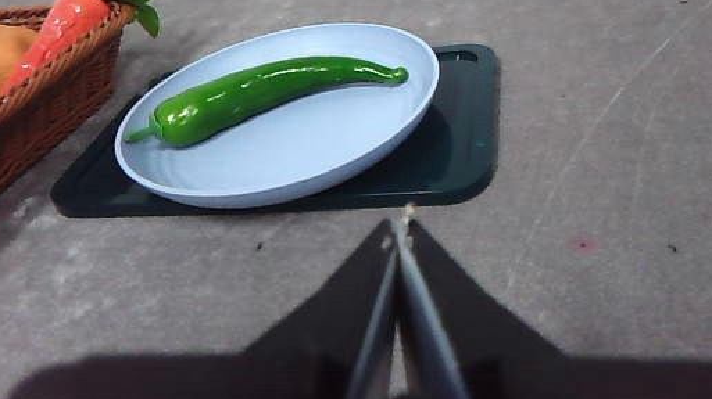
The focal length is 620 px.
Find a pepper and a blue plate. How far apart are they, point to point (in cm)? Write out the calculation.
Pepper: pixel (269, 96), depth ~ 40.9 cm
Blue plate: pixel (290, 150), depth ~ 37.6 cm
Gap across the image ~ 3.9 cm
Depth gap = 40.9 - 37.6 = 3.3 cm
Distance = sqrt(gap across the image**2 + depth gap**2) = sqrt(3.9**2 + 3.3**2) = 5.1 cm
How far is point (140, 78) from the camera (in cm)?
51.8
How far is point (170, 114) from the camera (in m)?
0.383
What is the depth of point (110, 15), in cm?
46.5
